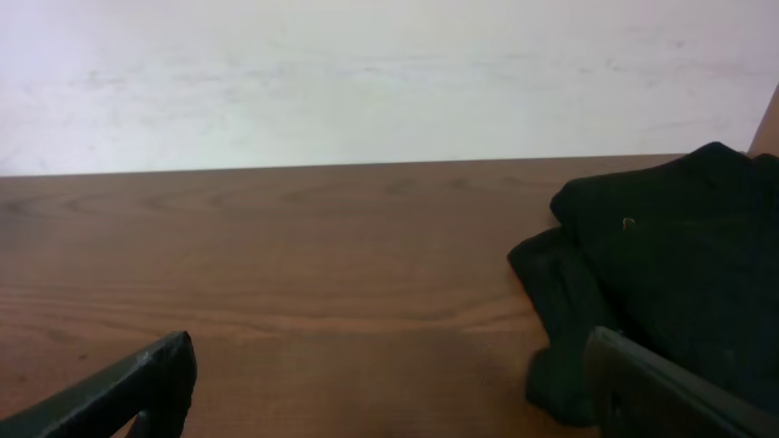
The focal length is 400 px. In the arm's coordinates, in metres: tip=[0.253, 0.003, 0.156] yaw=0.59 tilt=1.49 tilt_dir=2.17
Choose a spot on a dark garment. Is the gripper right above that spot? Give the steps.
Dark garment: pixel (655, 265)
Where the gripper would land: below the image
Error right in the image ~ 0.189 m
Error up in the image ~ 0.169 m
Image right, in the arm's axes = (cos(yaw), sin(yaw)) = (cos(0.59), sin(0.59)) = (0.831, 0.556)
Image up, in the arm's axes = (-sin(yaw), cos(yaw)) = (-0.556, 0.831)
Move = error right * image right + error up * image up = 0.189 * (0.831, 0.556) + 0.169 * (-0.556, 0.831) = (0.063, 0.246) m
Goal = tip + move = (0.253, 0.003) + (0.063, 0.246) = (0.316, 0.249) m
Length of the move = sqrt(0.063**2 + 0.246**2) = 0.254 m
Lined up (within 0.02 m)? 0.254 >= 0.02, so no
